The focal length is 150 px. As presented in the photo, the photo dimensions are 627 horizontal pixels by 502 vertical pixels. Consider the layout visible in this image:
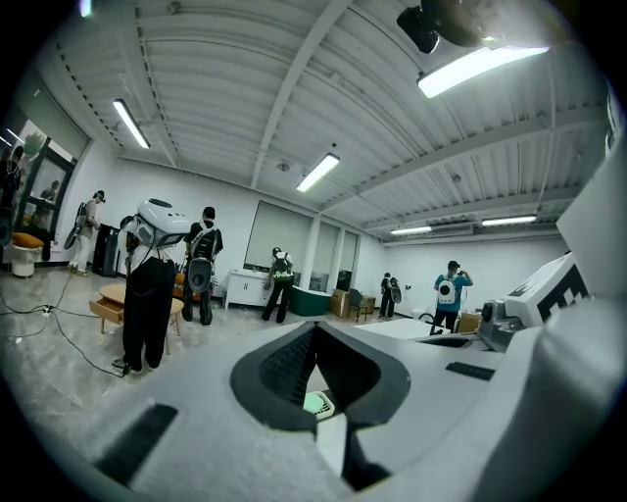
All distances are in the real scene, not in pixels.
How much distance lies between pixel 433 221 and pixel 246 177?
481.7 centimetres

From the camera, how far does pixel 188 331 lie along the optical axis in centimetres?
139.2

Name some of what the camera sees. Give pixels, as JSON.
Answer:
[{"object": "green soap dish", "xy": [315, 403]}]

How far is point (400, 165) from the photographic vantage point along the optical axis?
189.8cm

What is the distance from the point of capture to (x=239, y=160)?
244.4 cm

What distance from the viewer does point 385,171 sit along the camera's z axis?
6.961 ft

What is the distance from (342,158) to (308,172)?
71.9cm

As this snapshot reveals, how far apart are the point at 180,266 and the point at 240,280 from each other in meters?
1.417

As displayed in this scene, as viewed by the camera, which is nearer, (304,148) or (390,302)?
(304,148)

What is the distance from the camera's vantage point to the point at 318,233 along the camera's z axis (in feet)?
14.251

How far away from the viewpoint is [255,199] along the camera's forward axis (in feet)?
11.234

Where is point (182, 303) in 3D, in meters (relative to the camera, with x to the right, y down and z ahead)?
(-1.426, 0.588, 1.268)

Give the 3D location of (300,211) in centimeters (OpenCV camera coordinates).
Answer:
(-33.3, -107.1, 398.9)

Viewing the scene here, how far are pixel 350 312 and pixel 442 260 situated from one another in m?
3.047

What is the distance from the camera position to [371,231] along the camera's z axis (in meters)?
4.861

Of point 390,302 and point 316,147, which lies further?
point 390,302

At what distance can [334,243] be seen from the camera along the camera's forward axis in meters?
4.602

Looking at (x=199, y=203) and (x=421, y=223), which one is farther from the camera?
(x=421, y=223)
